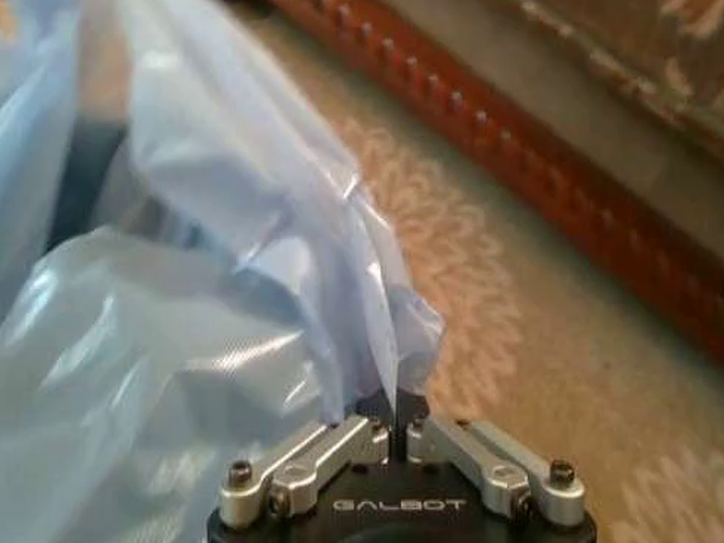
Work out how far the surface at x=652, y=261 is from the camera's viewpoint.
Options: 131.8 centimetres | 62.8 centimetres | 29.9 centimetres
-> 62.8 centimetres
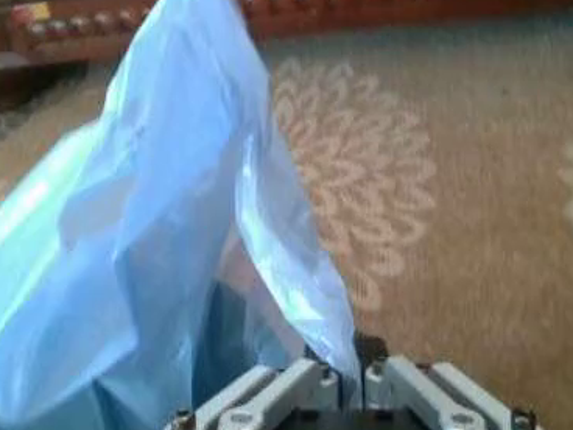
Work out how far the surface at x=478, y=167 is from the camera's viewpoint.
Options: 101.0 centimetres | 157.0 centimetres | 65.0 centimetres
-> 65.0 centimetres
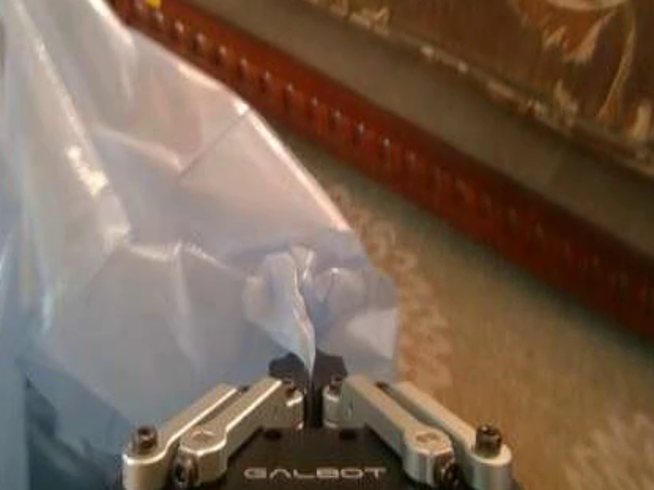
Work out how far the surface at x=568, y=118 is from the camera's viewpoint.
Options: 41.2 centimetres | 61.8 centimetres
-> 61.8 centimetres
